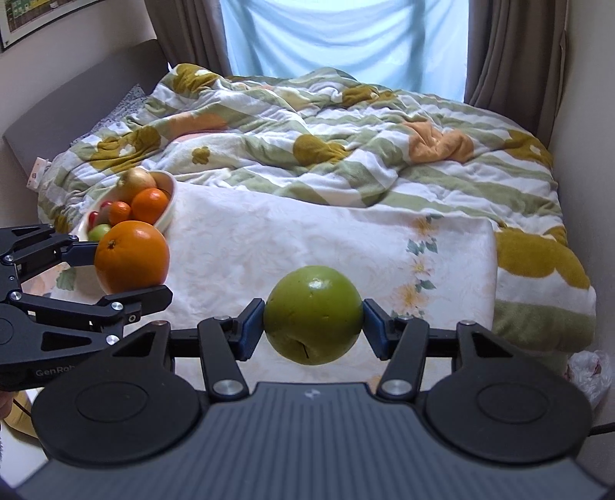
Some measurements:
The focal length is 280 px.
[request] For the bedspread at (x=307, y=246) and the spot at (x=78, y=173), whose distance to the camera is larger? Tell me briefly.
[reply] The farther one is the spot at (x=78, y=173).
[request] Is the green apple at (x=313, y=320) more than 30 centimeters from where the picture was taken? (Y/N)
[reply] N
[request] For the log: distance between the spot at (x=195, y=76) and the bedspread at (x=307, y=246)? Round it. Tell me briefly.
[reply] approx 107 centimeters
[request] What depth does the camera see the spot at (x=167, y=10) at? Round it. Tell me briefly.
[reply] Maybe 108 centimeters.
[request] So is the spot at (x=195, y=76) further from the camera than 200 centimeters, would you say? (Y/N)
[reply] N
[request] The spot at (x=196, y=374) is how far from the camera? Round it. Tell me briefly.
[reply] Around 23 centimeters.
[request] How far away from the viewer does the spot at (x=216, y=261) sit? Round it. Tell me briefly.
[reply] 33 centimeters from the camera.
[request] Depth reading at the spot at (x=466, y=342)? Round it. Tell me briefly.
[reply] Estimated at 7 centimeters.
